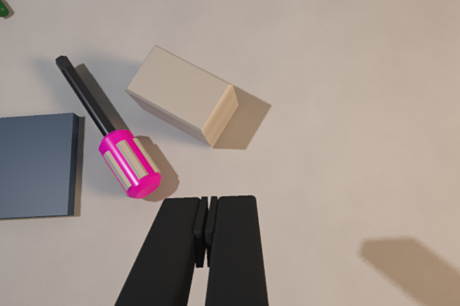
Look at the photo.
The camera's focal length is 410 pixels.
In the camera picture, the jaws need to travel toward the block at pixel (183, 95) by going up.
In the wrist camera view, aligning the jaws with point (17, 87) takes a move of 14.1 cm left and 2.0 cm up.
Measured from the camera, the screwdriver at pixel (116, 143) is 23.9 cm away.
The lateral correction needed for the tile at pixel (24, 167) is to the left.
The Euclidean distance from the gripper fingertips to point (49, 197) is 16.6 cm.
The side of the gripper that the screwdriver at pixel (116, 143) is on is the left.
